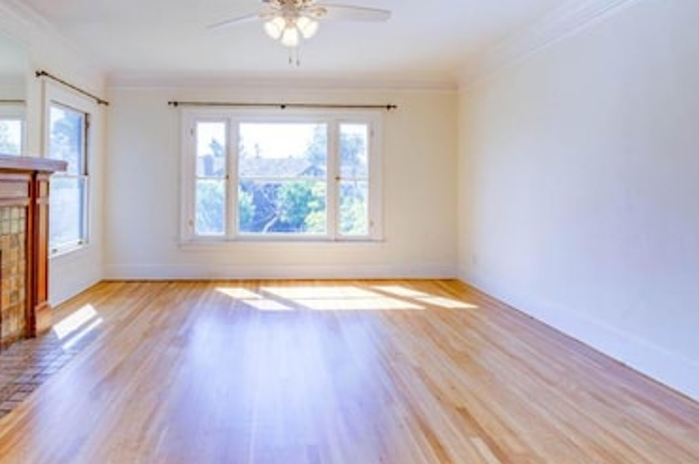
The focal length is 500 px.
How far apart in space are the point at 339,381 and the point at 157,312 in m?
2.16

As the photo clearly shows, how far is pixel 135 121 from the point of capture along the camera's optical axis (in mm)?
5551

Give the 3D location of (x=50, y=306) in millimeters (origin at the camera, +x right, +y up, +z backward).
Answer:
(-2463, -605, -3891)

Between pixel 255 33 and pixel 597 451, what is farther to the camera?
pixel 255 33

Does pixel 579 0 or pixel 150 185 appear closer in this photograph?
pixel 579 0

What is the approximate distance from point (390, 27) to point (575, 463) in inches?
129

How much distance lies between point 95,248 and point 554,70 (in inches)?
193

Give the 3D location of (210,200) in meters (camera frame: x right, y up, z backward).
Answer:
(-1.71, 0.39, -5.87)

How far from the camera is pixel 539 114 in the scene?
4.45 meters

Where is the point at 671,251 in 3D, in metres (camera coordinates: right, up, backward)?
(1.83, -0.09, -3.18)

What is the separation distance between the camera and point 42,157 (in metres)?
3.76

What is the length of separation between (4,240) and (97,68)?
8.59 ft

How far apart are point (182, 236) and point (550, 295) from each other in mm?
3908

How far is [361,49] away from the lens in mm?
4738

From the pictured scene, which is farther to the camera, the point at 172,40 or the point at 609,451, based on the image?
the point at 172,40

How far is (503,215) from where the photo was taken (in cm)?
524

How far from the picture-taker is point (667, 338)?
324 centimetres

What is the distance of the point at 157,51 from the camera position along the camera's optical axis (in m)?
4.62

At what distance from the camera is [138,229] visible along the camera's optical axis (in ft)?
18.7

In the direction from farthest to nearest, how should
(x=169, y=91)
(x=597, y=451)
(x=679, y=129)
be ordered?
(x=169, y=91) > (x=679, y=129) > (x=597, y=451)

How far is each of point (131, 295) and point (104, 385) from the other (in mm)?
2371

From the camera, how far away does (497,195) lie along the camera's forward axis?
5336 mm

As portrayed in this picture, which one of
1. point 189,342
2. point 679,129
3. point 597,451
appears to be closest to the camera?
point 597,451
